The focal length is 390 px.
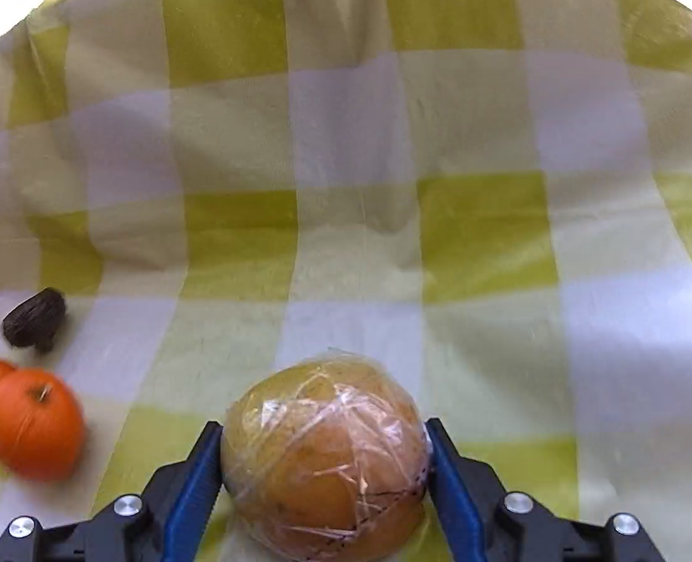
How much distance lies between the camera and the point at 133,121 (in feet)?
0.496

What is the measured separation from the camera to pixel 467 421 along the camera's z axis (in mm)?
123

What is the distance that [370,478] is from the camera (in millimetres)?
81

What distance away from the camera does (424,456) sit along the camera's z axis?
0.307ft

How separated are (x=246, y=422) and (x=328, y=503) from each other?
0.099ft

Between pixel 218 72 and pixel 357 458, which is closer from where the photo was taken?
pixel 357 458

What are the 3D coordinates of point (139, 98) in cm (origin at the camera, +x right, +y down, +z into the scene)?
(-9.1, -8.7, 14.7)

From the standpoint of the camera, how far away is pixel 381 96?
152 millimetres

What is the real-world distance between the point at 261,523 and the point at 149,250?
0.473ft

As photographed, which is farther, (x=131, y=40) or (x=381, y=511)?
(x=131, y=40)

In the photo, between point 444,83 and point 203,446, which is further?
point 444,83

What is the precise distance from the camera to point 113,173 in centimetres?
16.2

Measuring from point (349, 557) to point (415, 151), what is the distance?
0.148m

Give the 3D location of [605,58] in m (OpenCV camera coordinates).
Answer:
(0.113, -0.102, 0.121)

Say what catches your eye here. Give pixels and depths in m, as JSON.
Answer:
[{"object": "plastic-wrapped orange-brown fruit", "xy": [326, 463], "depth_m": 0.082}]

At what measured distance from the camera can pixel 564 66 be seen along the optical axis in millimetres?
128

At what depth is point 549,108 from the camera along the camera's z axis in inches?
5.37

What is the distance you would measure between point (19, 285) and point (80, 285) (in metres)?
0.060
